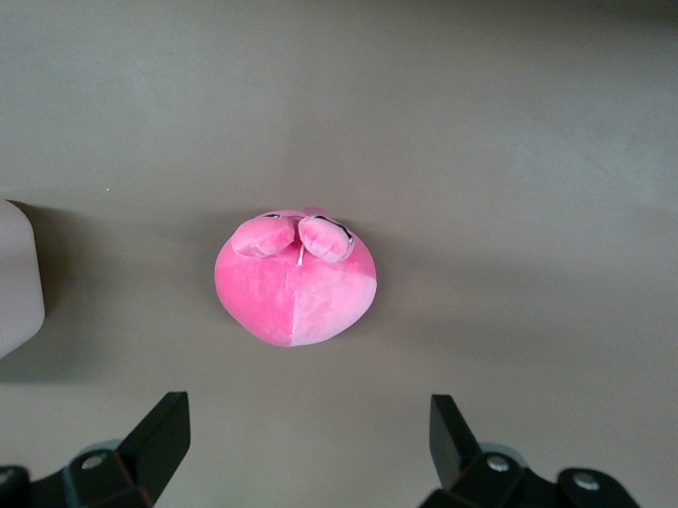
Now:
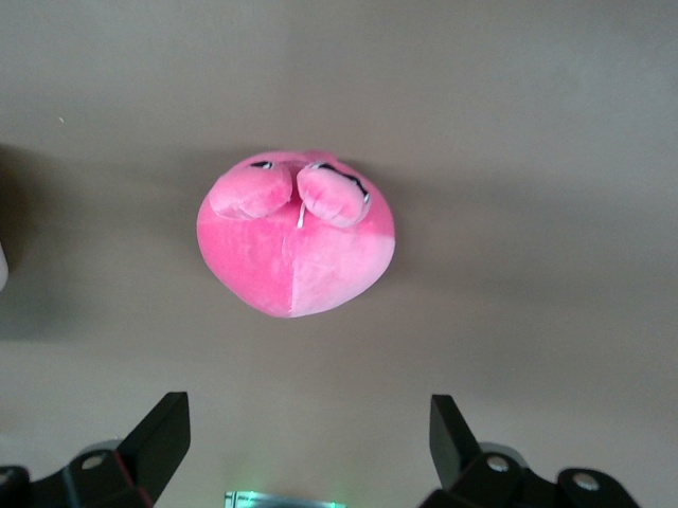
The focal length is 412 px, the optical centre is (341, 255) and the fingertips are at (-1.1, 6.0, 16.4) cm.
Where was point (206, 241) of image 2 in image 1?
[222, 281]
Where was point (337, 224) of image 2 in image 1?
[328, 260]
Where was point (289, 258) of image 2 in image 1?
[291, 289]
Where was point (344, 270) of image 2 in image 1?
[335, 301]
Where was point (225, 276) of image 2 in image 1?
[236, 310]
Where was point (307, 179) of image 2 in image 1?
[306, 225]
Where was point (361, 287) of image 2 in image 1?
[349, 319]
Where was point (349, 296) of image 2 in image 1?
[339, 328]
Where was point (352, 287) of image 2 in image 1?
[341, 318]
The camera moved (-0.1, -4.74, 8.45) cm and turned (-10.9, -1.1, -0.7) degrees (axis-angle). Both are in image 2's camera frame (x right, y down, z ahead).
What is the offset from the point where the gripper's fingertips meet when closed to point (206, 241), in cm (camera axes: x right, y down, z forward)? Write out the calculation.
Match in image 1: (222, 281)
Lens distortion: small
With the camera's turn undone = (222, 281) rotated by (10.9, 1.1, 0.7) degrees = (230, 201)
Parallax in y = 201 - 241 = -40 px
Pixels from centre = 201 - 255 = -54 px
Depth = (focal length * move down - pixels from centre * move ahead) / parallax = (412 * (-4.74) - (-54) * 8.45) / (-40) = (-1952.88 - (-456.3)) / (-40) = -1496.58 / (-40) = 37.4 cm
Right of the camera = (x - centre x) * depth / focal length = (206 - 341) * 37.4 / 412 = -12.3 cm
Down from the camera = (y - centre y) * depth / focal length = (241 - 255) * 37.4 / 412 = -1.3 cm
Offset = (right, down, depth) - fingertips = (-12.3, -1.3, 37.4) - (-1.1, 6.0, 16.4) = (-11.2, -7.3, 21.0) cm
Would closing now pinch that exact spot? no
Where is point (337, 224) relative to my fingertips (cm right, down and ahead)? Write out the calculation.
Match in image 1: (328, 260)
Lens distortion: small
With the camera's turn undone = (328, 260) rotated by (10.9, 1.1, 0.7) degrees = (336, 181)
Parallax in y = 181 - 224 = -43 px
Pixels from centre = 181 - 255 = -74 px
Depth = (focal length * move down - pixels from centre * move ahead) / parallax = (412 * (-4.74) - (-74) * 8.45) / (-43) = (-1952.88 - (-625.3)) / (-43) = -1327.58 / (-43) = 30.9 cm
Right of the camera = (x - centre x) * depth / focal length = (337 - 341) * 30.9 / 412 = -0.3 cm
Down from the camera = (y - centre y) * depth / focal length = (224 - 255) * 30.9 / 412 = -2.3 cm
Offset = (right, down, depth) - fingertips = (-0.3, -2.3, 30.9) - (-1.1, 6.0, 16.4) = (0.8, -8.3, 14.5) cm
Would closing now pinch that exact spot? no
